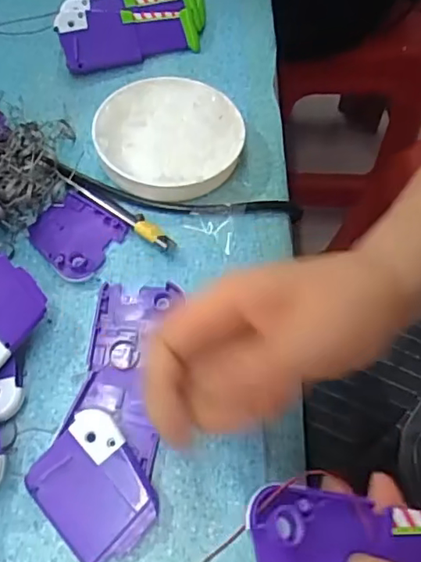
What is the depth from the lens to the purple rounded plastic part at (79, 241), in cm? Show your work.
Opposite edges: (39, 214), (102, 266)
Actual size across the line of sight ≈ 5.4 cm
Size in the image = √((102 - 39)² + (266 - 214)²) = 82 px
Focal length ≈ 550 px
Distance = focal length · actual size / size in the image = 550 · 5.4 / 82 = 36.2 cm
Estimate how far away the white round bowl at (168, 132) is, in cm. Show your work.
Opposite edges: (92, 139), (245, 139)
Actual size across the line of sight ≈ 11.3 cm
Size in the image = 245 - 92 = 153 px
Distance = focal length · actual size / size in the image = 550 · 11.3 / 153 = 40.6 cm
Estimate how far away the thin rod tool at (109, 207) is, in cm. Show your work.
Opposite edges: (62, 174), (169, 249)
Actual size across the line of sight ≈ 9.0 cm
Size in the image = √((169 - 62)² + (249 - 174)²) = 131 px
Distance = focal length · actual size / size in the image = 550 · 9.0 / 131 = 37.8 cm
